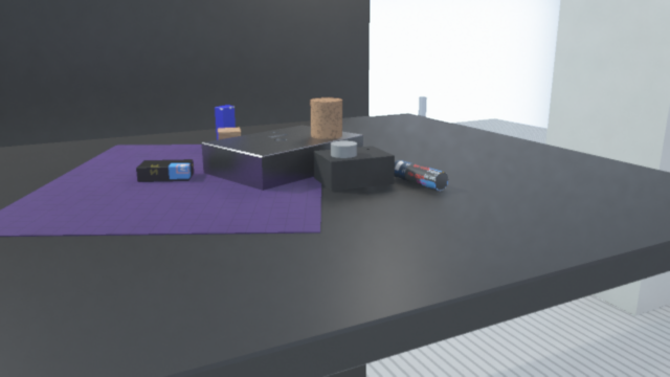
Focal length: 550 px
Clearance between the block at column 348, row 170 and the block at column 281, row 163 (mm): 5
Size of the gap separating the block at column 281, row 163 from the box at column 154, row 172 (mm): 11
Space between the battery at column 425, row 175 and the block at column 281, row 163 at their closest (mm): 71
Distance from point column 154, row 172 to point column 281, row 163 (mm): 148
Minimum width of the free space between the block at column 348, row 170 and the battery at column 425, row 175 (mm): 9
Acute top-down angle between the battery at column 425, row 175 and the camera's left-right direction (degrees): 55
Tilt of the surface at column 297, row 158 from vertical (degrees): 0
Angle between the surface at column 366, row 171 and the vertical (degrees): 0
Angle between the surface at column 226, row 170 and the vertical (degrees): 0
